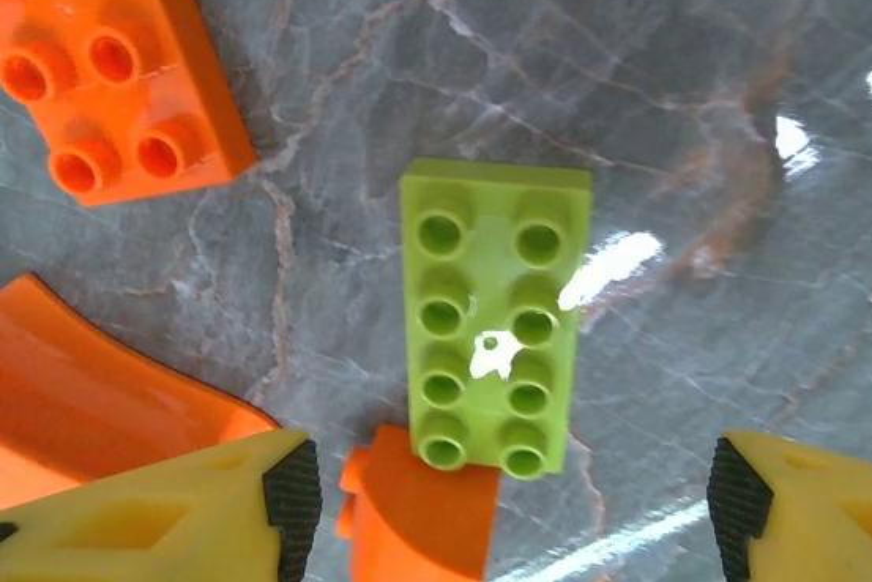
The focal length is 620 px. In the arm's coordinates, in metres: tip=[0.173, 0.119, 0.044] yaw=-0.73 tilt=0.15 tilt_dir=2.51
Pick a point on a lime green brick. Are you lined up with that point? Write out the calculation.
Lime green brick: at (495, 234)
Spot straight below the gripper: (529, 372)
Error right in the image ≈ -0.006 m
Error up in the image ≈ 0.027 m
Image right, in the arm's axes = (cos(yaw), sin(yaw)) = (cos(-0.73), sin(-0.73)) = (0.745, -0.667)
Image up, in the arm's axes = (-sin(yaw), cos(yaw)) = (0.667, 0.745)
Move = error right × image right + error up × image up = -0.006 × (0.745, -0.667) + 0.027 × (0.667, 0.745) = (0.014, 0.024) m
Goal = tip + move = (0.173, 0.119) + (0.014, 0.024) = (0.187, 0.143) m
Distance to move = √(0.014² + 0.024²) = 0.028 m
Lined up (within 0.02 m)? 0.028 ≥ 0.02, so no
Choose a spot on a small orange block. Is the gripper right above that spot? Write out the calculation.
Small orange block: at (111, 63)
Spot straight below the gripper: (529, 372)
Error right in the image ≈ -0.066 m
Error up in the image ≈ 0.054 m
Image right, in the arm's axes = (cos(yaw), sin(yaw)) = (cos(-0.73), sin(-0.73)) = (0.745, -0.667)
Image up, in the arm's axes = (-sin(yaw), cos(yaw)) = (0.667, 0.745)
Move = error right × image right + error up × image up = -0.066 × (0.745, -0.667) + 0.054 × (0.667, 0.745) = (-0.013, 0.084) m
Goal = tip + move = (0.173, 0.119) + (-0.013, 0.084) = (0.160, 0.203) m
Distance to move = √((-0.013)² + 0.084²) = 0.085 m
Lined up (within 0.02 m)? 0.085 ≥ 0.02, so no
